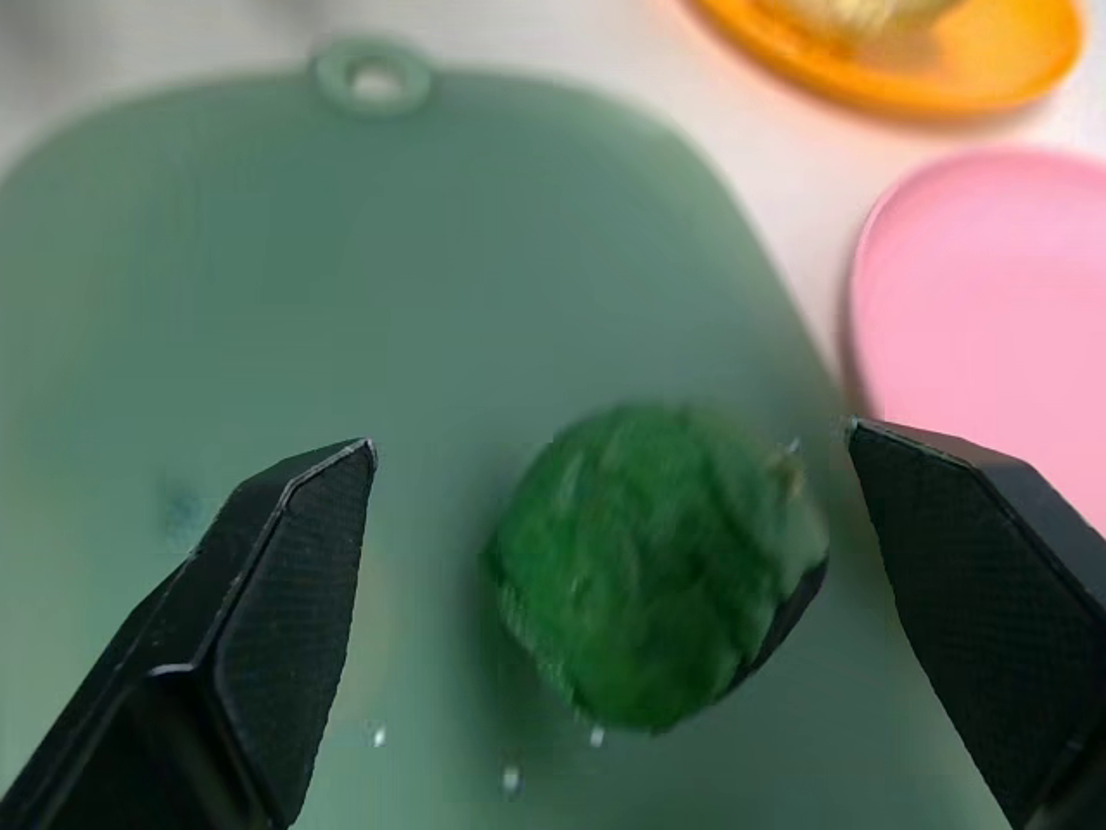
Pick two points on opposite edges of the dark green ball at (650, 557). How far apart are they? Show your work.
Real span ≈ 5.5 cm
Opposite edges: (538, 670), (764, 444)
Span in the image = √((764 − 538)² + (670 − 444)²) = 320 px
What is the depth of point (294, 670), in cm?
7.0
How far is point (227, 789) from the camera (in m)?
0.06
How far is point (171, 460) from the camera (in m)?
0.14
